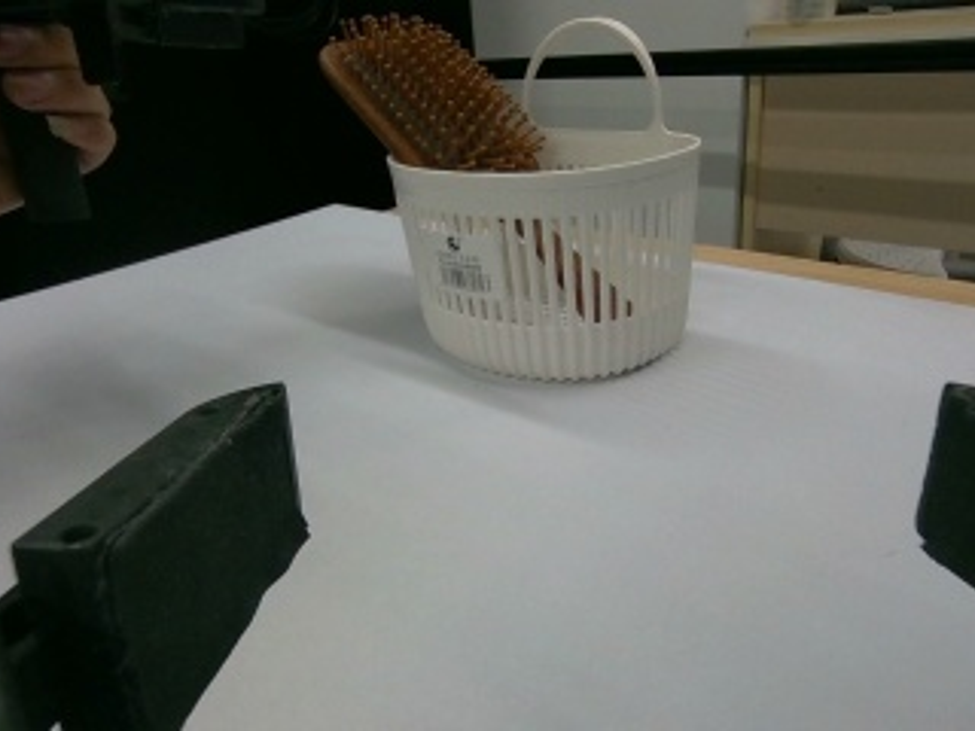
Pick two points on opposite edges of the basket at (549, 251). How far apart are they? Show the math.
Real size ≈ 14.4 cm
Edges: (406, 240), (697, 173)
Size in the image = √((697 − 406)² + (240 − 173)²) = 299 px
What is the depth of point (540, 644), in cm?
18.9
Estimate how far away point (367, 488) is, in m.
0.260
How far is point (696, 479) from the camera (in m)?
0.251
